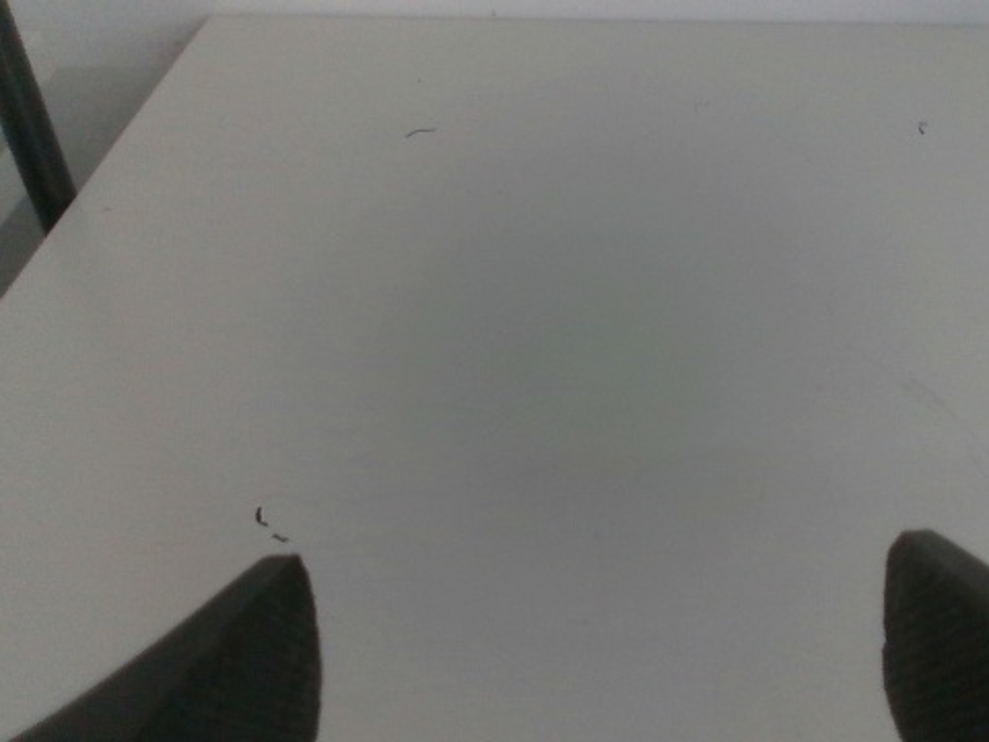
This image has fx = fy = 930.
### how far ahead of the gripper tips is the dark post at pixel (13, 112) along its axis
11.4 inches

